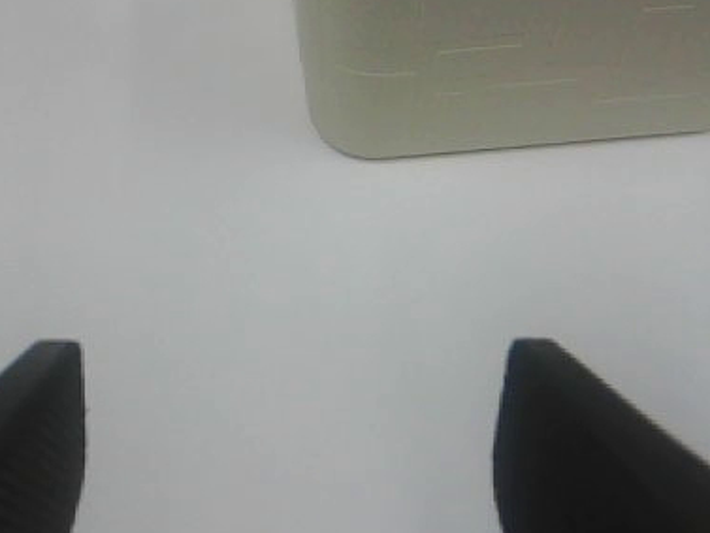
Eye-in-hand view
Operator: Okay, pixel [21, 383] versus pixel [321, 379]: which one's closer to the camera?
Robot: pixel [21, 383]
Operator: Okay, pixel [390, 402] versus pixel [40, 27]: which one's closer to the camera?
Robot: pixel [390, 402]
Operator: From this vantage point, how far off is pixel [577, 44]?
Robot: approximately 40.4 centimetres
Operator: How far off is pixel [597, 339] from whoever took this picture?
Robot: approximately 42.0 centimetres
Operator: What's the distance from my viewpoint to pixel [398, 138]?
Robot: approximately 44.9 centimetres
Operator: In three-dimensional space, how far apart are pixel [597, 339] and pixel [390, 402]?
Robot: approximately 9.5 centimetres
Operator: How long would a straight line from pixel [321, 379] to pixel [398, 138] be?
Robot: approximately 12.3 centimetres
